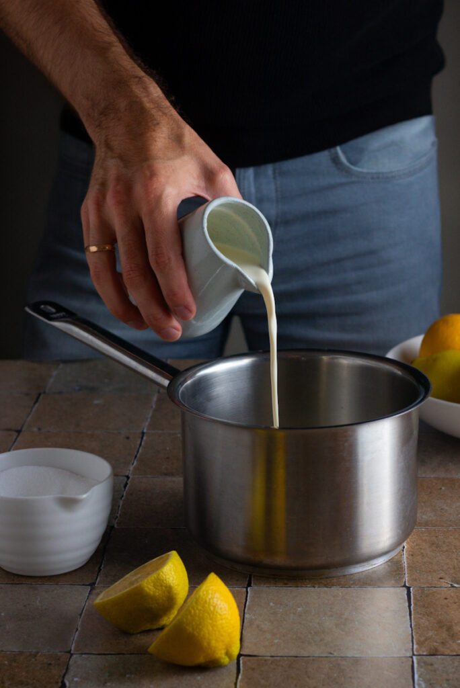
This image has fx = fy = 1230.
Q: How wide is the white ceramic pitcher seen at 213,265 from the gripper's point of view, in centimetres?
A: My estimate is 6.4 centimetres.
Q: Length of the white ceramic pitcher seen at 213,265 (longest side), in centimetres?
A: Looks like 9.7 centimetres.
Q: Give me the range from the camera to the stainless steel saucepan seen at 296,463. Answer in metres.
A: Close to 0.759 metres.
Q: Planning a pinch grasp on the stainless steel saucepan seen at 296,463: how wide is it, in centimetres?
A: About 15.4 centimetres across.
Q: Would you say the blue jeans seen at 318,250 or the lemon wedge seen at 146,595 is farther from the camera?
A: The blue jeans sits farther back.
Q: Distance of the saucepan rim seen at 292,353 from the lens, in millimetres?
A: Around 914 millimetres.
